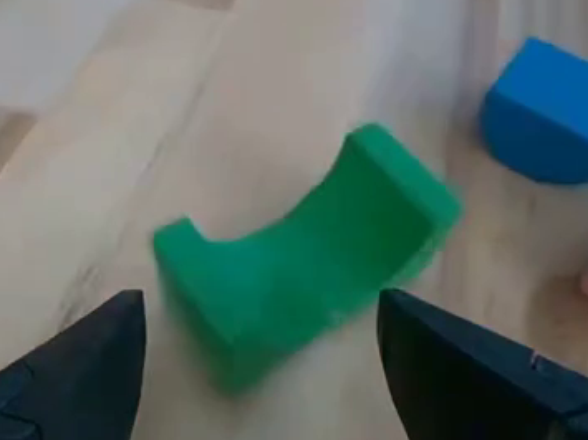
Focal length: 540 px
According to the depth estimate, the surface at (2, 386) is 6.3 centimetres from the camera.
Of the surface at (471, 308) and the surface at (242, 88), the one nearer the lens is the surface at (471, 308).
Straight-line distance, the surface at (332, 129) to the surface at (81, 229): 8.0 centimetres.
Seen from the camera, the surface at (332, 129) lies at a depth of 16.8 centimetres.
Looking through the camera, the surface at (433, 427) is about 8.8 centimetres away.
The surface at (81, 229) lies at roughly 13.8 centimetres from the camera.
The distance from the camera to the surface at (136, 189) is 14.7 centimetres.
